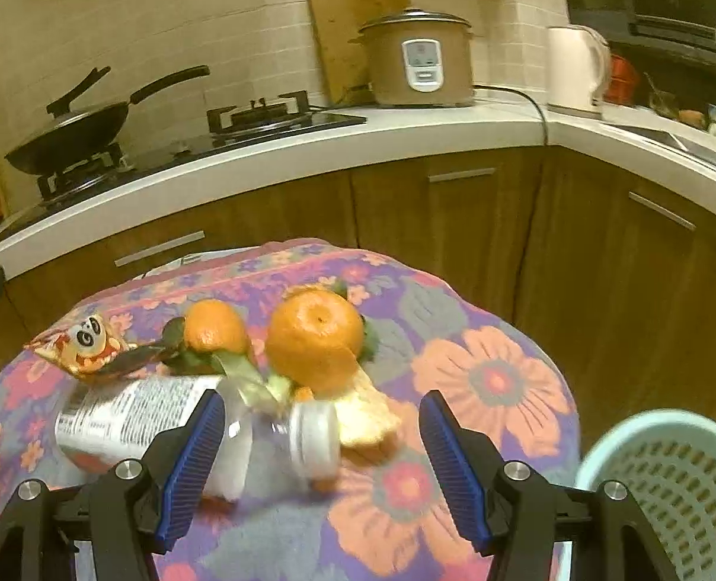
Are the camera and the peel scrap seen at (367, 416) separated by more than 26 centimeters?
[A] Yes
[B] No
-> B
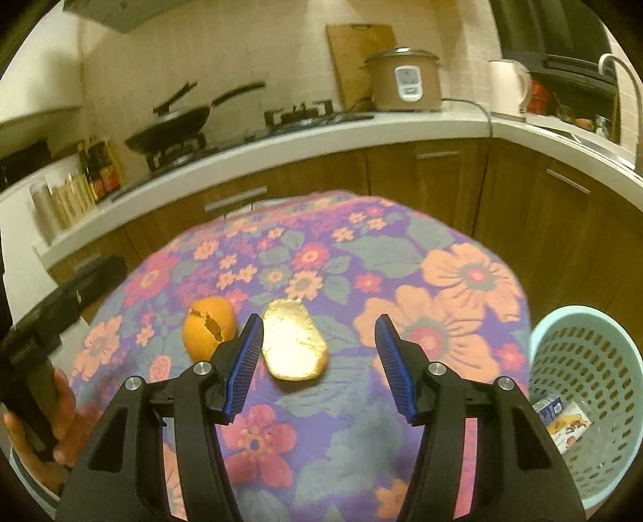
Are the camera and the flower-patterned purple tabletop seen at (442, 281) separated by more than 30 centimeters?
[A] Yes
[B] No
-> B
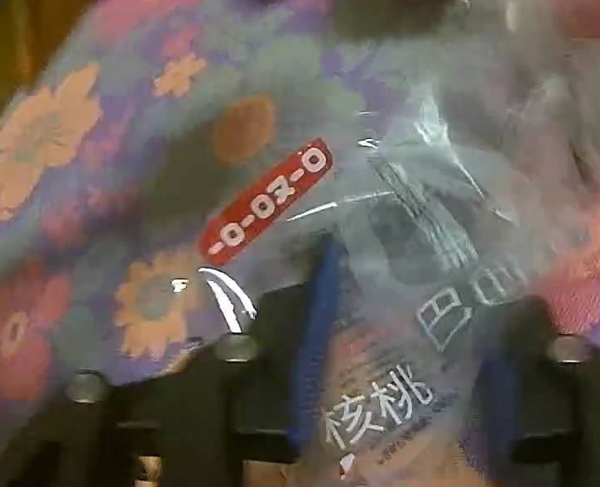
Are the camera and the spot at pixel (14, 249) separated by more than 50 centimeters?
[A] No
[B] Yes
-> A
